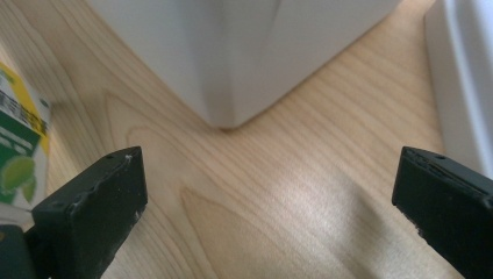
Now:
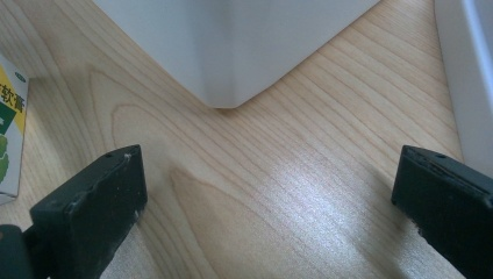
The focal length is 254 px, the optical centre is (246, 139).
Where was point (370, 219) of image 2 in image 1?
[363, 235]
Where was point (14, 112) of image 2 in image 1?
[39, 136]
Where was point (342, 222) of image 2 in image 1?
[337, 238]
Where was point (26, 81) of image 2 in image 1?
[49, 107]
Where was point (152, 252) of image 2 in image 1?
[166, 266]
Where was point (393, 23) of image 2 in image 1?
[386, 47]
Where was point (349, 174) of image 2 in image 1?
[344, 193]
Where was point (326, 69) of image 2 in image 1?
[323, 92]
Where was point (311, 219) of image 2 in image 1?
[308, 234]
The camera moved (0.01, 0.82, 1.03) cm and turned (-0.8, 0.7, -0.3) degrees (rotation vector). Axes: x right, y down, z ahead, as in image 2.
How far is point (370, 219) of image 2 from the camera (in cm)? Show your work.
Same point in image 1: (363, 235)
Lens distortion: small
With the camera's turn undone = (363, 235) rotated by (0.8, -0.7, 0.3) degrees = (358, 231)
Parallax in x = 358 - 370 = -12 px
Pixels from centre = 358 - 246 = 112 px
Depth = (focal length * move right - pixels from centre * move ahead) / parallax = (254 * 0.01 - 112 * 1.03) / (-12) = (2.54 - 115.36) / (-12) = -112.82 / (-12) = 9.4 cm
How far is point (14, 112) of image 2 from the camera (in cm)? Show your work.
Same point in image 1: (39, 136)
Lens distortion: small
With the camera's turn undone = (39, 136) rotated by (0.8, -0.7, 0.3) degrees = (34, 131)
Parallax in x = 34 - 14 = 20 px
Pixels from centre = 34 - 246 = -212 px
Depth = (focal length * move right - pixels from centre * move ahead) / parallax = (254 * 0.01 - (-212) * 1.03) / 20 = (2.54 - (-218.36)) / 20 = 220.9 / 20 = 11.0 cm
